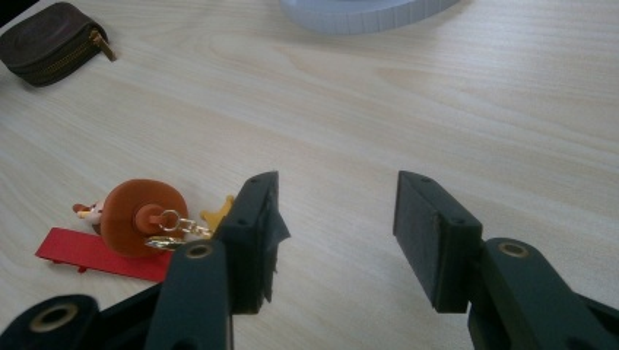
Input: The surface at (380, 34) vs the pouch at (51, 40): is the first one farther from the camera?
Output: No
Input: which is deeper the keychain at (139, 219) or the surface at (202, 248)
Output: That's the keychain at (139, 219).
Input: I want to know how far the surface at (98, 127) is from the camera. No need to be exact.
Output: Roughly 24 centimeters.
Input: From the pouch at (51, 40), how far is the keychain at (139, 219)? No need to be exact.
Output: Approximately 26 centimeters.
